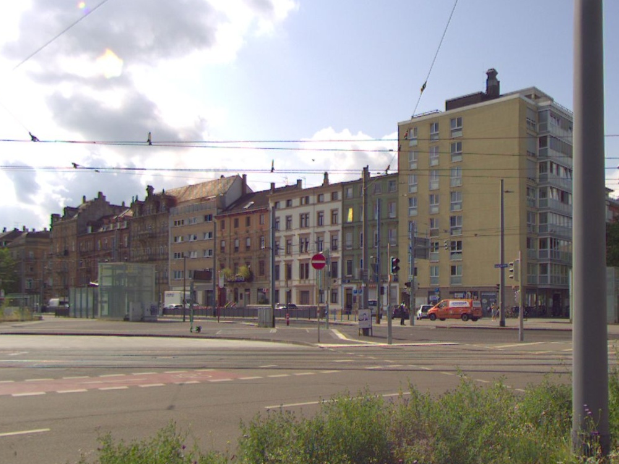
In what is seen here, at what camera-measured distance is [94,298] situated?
4697 centimetres

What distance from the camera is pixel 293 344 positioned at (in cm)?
1975

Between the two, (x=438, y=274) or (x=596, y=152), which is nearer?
(x=596, y=152)

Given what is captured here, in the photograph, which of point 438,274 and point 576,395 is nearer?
point 576,395

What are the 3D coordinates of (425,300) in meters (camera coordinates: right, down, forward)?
(11.53, 6.55, 59.64)

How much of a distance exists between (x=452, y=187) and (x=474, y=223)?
5031 millimetres

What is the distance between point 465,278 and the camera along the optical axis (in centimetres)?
6765

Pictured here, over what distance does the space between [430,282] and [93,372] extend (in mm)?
61390

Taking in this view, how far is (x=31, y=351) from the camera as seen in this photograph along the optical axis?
1697 cm

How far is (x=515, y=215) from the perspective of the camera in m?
64.3

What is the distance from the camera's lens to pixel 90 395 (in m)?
9.34

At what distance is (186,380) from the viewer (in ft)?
36.8

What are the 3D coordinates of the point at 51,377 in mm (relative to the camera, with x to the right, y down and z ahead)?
(-4834, 2624, 11334)

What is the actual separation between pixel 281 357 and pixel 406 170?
61.2 m

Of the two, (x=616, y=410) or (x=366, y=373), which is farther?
(x=366, y=373)

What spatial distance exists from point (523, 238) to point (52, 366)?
2456 inches

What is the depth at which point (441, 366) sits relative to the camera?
13.5 meters

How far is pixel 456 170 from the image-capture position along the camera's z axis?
70115 mm

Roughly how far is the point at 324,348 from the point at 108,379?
8207 millimetres

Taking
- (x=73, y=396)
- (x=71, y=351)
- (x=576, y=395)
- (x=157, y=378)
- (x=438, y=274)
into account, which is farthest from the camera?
(x=438, y=274)

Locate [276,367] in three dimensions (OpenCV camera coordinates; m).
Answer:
(-0.74, 2.89, 13.31)

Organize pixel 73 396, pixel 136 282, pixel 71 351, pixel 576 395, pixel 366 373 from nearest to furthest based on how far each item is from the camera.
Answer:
pixel 576 395 < pixel 73 396 < pixel 366 373 < pixel 71 351 < pixel 136 282

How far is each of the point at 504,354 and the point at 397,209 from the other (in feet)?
194
